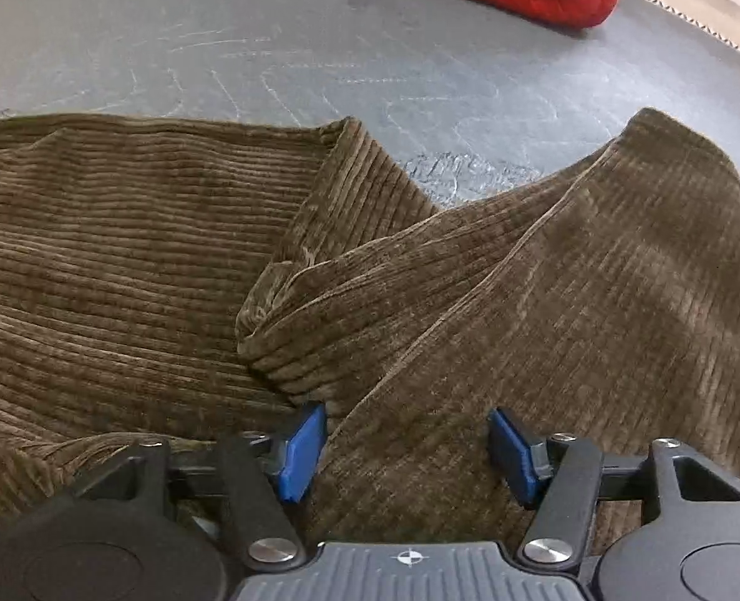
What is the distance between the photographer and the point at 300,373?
0.15 metres

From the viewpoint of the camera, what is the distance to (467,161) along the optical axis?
27.7 cm

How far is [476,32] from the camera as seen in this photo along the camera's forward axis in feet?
1.32

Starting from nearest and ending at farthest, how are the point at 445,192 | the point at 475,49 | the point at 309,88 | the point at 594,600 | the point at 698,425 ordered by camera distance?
the point at 594,600 < the point at 698,425 < the point at 445,192 < the point at 309,88 < the point at 475,49

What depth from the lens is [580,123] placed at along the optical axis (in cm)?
32.8

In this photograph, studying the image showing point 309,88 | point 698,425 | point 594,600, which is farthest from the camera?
point 309,88

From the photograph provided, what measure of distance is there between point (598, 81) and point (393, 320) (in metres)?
0.39

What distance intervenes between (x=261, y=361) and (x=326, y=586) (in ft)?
0.37

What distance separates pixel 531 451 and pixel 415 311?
72mm

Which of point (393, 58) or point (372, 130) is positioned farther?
point (393, 58)

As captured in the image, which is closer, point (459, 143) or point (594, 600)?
point (594, 600)

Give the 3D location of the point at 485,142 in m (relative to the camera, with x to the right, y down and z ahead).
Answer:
(0.076, -0.106, 0.292)

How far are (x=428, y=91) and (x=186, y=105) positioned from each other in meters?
0.18

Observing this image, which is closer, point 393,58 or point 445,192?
point 445,192

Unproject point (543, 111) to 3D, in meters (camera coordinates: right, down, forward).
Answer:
(0.134, -0.151, 0.328)

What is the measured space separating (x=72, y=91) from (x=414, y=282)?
332 millimetres

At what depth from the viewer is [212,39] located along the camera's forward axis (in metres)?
0.34

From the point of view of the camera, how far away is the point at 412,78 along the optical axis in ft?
1.08

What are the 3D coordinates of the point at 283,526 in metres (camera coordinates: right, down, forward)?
(-0.014, 0.034, 0.064)

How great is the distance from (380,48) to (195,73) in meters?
0.15

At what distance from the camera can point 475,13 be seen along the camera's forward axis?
17.22 inches

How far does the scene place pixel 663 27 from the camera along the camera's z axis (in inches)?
23.10

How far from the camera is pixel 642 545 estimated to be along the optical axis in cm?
5.2
